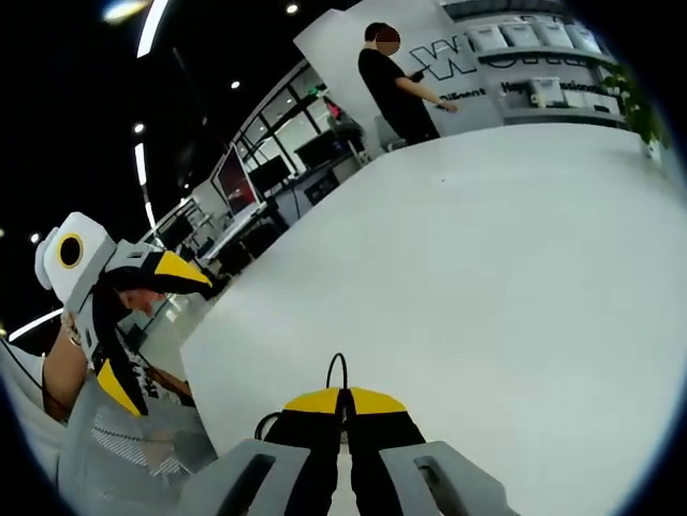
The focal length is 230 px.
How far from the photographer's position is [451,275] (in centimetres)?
22.1

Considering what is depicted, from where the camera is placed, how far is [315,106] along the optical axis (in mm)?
2742

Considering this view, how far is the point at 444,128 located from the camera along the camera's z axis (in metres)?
1.60

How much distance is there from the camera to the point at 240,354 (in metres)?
0.30

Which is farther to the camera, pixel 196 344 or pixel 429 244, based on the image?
pixel 196 344

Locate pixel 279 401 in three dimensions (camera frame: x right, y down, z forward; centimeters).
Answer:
(-6.8, 12.9, 20.1)

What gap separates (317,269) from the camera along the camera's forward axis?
384mm

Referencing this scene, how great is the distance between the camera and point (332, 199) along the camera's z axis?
2.461 feet

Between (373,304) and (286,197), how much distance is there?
6.495 ft

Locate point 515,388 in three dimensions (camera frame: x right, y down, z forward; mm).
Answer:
(115, 77, 107)

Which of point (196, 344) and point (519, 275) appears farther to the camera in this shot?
point (196, 344)

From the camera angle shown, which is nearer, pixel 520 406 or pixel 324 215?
pixel 520 406

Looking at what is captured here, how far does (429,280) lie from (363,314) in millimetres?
81

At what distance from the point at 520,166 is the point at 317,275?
17.98 inches

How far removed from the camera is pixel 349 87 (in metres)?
1.74

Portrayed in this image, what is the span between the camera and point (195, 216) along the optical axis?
4.24m

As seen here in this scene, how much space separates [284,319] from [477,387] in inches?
10.21
